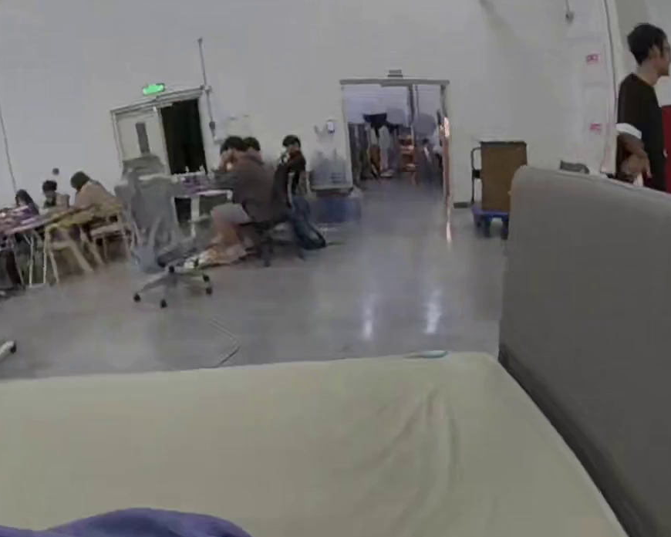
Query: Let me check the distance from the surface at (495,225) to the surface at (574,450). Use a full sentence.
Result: The distance of the surface at (495,225) from the surface at (574,450) is about 5.12 m.
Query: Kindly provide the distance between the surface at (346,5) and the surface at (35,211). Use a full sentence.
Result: The real-world distance between the surface at (346,5) and the surface at (35,211) is approximately 5.27 m.
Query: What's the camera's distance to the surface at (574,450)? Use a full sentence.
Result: As far as I can tell, the surface at (574,450) is 0.76 m from the camera.
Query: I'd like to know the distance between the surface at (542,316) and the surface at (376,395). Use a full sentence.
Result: The distance from the surface at (542,316) to the surface at (376,395) is 0.43 m.
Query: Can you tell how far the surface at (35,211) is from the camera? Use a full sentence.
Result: In camera coordinates, the surface at (35,211) has a depth of 4.37 m.
